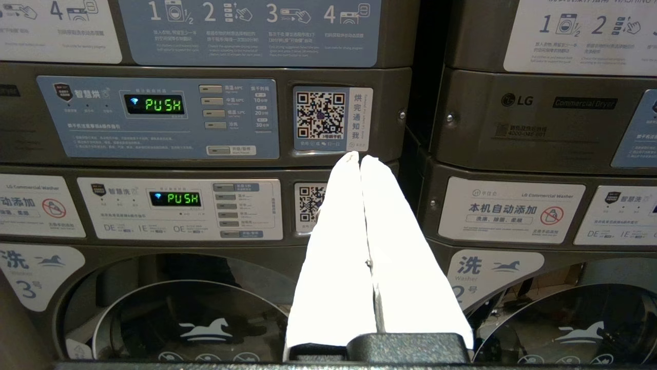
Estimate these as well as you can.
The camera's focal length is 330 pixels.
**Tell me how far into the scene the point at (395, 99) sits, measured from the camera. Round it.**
Approximately 44 centimeters.

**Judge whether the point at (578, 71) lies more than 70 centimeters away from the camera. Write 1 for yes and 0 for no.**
0

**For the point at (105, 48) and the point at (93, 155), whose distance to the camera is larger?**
The point at (93, 155).

